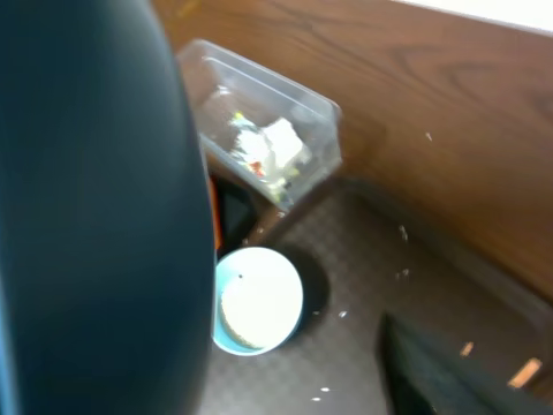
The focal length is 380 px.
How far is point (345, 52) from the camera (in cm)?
60.5
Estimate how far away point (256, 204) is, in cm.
52.7
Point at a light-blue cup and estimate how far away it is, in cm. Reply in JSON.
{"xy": [252, 261], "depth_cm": 45.1}
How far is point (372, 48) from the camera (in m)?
0.585
